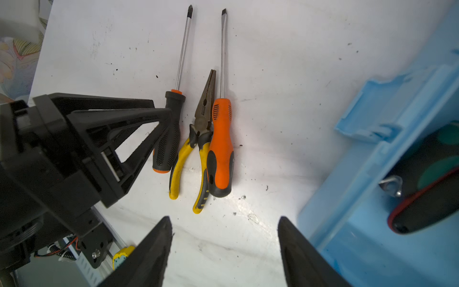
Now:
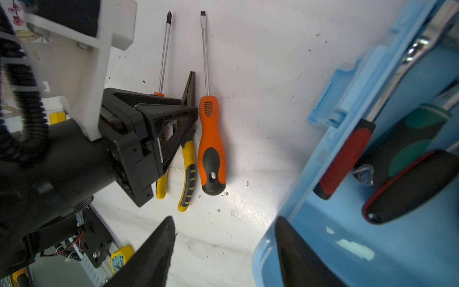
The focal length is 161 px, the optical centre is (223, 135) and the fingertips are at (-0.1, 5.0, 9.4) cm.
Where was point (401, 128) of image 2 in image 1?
[432, 142]
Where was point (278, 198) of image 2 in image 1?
[299, 204]
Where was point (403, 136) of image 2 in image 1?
[434, 150]
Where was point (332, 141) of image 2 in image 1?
[385, 156]
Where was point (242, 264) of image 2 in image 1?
[257, 268]
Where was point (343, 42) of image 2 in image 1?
[375, 54]
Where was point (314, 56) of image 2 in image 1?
[345, 65]
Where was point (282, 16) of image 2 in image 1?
[313, 21]
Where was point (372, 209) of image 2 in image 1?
[398, 219]
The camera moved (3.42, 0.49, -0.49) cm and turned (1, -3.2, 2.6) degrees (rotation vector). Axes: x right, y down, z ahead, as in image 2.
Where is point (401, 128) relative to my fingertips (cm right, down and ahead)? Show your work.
Same point in image 1: (432, 142)
Lens distortion: small
Corrected for the turn = (432, 142) rotated by (-1, 3.2, -2.6) degrees = (458, 135)
Disparity in x = 458 - 401 = 57 px
Pixels from centre = 458 - 223 = 235 px
Depth = (focal length * move right - pixels from centre * move ahead) / disparity = (161 * 3.42 - 235 * (-0.49)) / 57 = (550.62 - (-115.15)) / 57 = 665.77 / 57 = 11.7 cm
Right of the camera = (x - centre x) * depth / focal length = (401 - 223) * 11.7 / 161 = 12.9 cm
Down from the camera = (y - centre y) * depth / focal length = (128 - 135) * 11.7 / 161 = -0.5 cm
Offset = (right, down, depth) - fingertips = (12.9, -0.5, 11.7) - (-0.1, 5.0, 9.4) = (13.0, -5.5, 2.3) cm
Between the fingers? no
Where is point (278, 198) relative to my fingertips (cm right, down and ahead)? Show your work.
Same point in image 1: (299, 204)
Lens distortion: small
Corrected for the turn = (299, 204) rotated by (-1, 3.2, -2.6) degrees = (314, 206)
Disparity in x = 314 - 278 = 36 px
Pixels from centre = 314 - 223 = 91 px
Depth = (focal length * move right - pixels from centre * move ahead) / disparity = (161 * 3.42 - 91 * (-0.49)) / 36 = (550.62 - (-44.59)) / 36 = 595.21 / 36 = 16.5 cm
Right of the camera: about 5.7 cm
Down from the camera: about 6.1 cm
Offset = (right, down, depth) - fingertips = (5.7, 6.1, 16.5) - (-0.1, 5.0, 9.4) = (5.8, 1.1, 7.1) cm
Between the fingers? no
